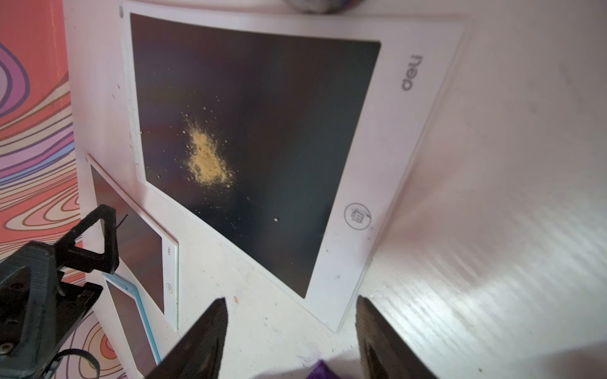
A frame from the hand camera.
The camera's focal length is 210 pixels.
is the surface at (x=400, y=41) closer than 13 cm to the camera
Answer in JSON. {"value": true}
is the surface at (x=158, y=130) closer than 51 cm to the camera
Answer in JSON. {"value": true}
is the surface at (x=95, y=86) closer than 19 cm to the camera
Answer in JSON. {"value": false}
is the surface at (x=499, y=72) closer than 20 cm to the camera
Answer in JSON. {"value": true}
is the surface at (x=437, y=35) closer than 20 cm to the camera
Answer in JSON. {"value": true}
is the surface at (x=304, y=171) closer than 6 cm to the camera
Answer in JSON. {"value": false}
